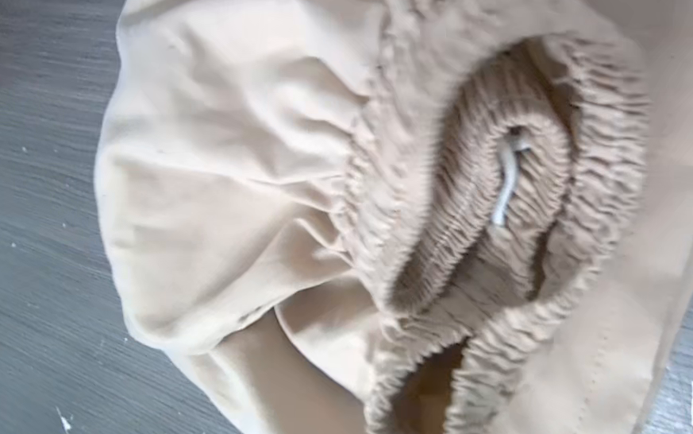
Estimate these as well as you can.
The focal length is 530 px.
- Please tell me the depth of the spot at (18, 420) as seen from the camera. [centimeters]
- The spot at (18, 420) is at a depth of 50.6 cm.
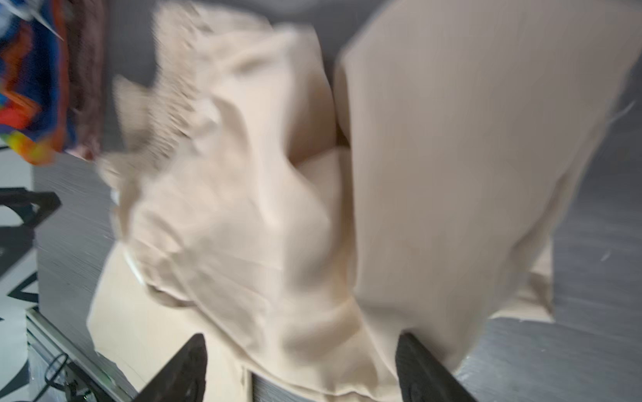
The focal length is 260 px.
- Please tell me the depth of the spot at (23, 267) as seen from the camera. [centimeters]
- The spot at (23, 267) is at a depth of 52.0 cm.
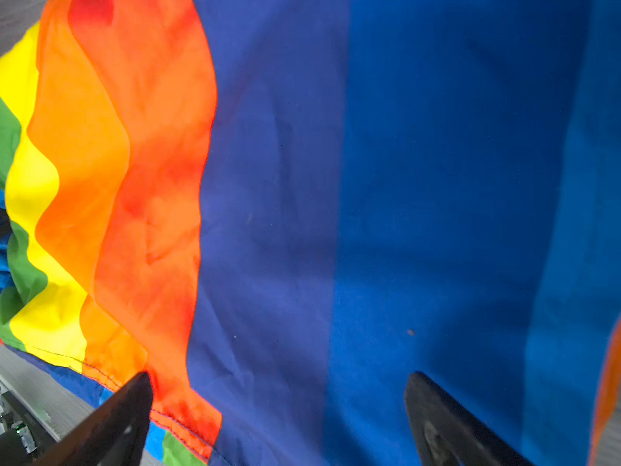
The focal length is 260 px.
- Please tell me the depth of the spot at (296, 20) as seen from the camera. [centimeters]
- The spot at (296, 20) is at a depth of 9.9 cm.
